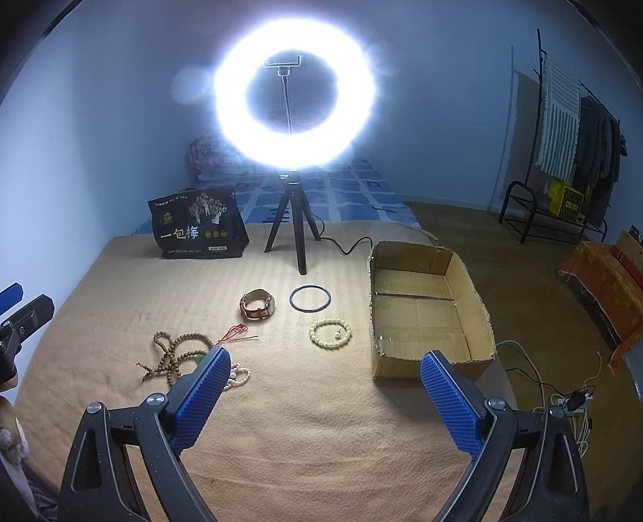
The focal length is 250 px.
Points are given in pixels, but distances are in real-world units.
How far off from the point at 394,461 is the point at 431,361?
0.693 ft

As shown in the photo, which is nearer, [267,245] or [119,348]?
[119,348]

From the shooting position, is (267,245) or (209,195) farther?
(267,245)

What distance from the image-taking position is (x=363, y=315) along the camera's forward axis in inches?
15.80

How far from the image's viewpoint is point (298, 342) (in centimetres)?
35.9

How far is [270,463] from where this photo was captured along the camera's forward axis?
0.715 feet

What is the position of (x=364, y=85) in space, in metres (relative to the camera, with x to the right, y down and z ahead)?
(0.066, -0.313, 0.304)

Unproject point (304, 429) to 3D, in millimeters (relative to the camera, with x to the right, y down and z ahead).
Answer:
(-22, 179, 255)

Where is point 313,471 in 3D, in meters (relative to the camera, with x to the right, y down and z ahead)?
(-0.011, 0.213, 0.214)

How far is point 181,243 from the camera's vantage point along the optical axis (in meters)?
0.530

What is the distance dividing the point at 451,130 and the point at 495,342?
1.506 meters

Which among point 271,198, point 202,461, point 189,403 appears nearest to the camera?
point 189,403

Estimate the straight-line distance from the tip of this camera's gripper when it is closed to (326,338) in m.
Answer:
0.242

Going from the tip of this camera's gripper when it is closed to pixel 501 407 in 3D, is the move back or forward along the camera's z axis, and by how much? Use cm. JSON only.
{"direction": "back", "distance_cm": 6.9}

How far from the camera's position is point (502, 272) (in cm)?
106.6

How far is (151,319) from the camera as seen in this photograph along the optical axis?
38.1 cm

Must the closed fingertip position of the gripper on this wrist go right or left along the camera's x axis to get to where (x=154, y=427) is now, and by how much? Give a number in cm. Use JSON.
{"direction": "left", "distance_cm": 5.2}

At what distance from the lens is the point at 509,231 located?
4.808 ft

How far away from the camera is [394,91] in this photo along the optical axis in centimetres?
125.7

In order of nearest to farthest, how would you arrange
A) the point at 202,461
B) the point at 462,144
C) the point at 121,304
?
the point at 202,461 → the point at 121,304 → the point at 462,144

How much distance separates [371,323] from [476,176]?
1.954m

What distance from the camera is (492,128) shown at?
1.315 metres

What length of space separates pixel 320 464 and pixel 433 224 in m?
1.528

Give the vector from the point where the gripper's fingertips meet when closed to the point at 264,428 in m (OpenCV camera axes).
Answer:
(-0.072, 0.142, 0.123)

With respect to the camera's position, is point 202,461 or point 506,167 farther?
point 506,167

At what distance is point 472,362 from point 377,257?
11.05 inches

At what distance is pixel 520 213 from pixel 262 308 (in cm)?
242.9
